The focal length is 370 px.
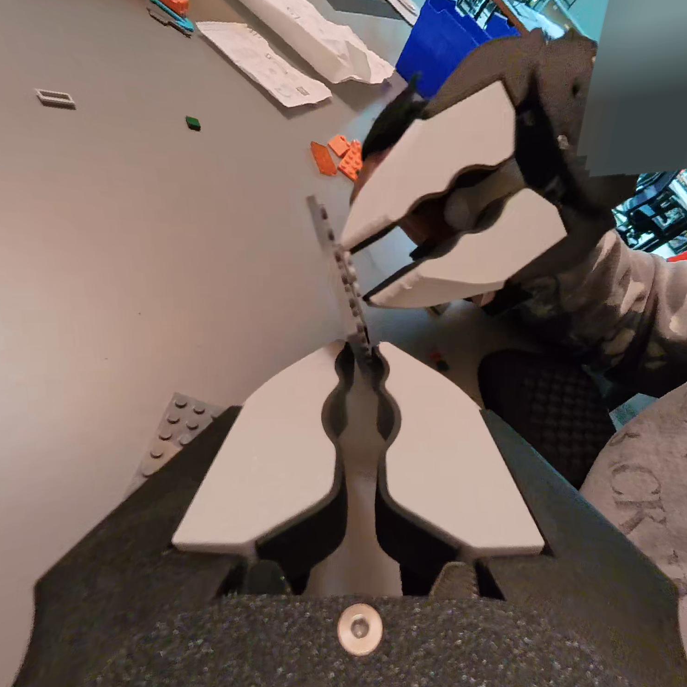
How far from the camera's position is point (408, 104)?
0.16 meters

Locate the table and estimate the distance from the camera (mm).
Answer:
(67,241), 189 mm

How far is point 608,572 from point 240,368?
6.86 inches

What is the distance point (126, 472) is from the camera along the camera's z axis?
0.15 meters

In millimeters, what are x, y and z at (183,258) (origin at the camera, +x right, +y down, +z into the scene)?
(-89, -46, 217)

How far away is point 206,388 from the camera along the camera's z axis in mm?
183

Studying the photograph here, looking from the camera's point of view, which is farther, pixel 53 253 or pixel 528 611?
pixel 53 253

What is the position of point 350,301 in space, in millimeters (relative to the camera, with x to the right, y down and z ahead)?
(2, -11, 106)

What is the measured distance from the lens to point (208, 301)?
0.692 feet

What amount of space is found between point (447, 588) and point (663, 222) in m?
5.09

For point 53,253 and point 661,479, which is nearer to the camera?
point 53,253

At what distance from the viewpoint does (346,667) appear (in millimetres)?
42

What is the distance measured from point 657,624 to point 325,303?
0.743 ft

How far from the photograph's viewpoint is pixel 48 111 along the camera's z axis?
0.22m

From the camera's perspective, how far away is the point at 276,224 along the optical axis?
0.27m

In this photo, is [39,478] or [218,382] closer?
[39,478]

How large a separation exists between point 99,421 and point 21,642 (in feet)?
0.24

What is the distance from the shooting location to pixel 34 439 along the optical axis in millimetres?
141
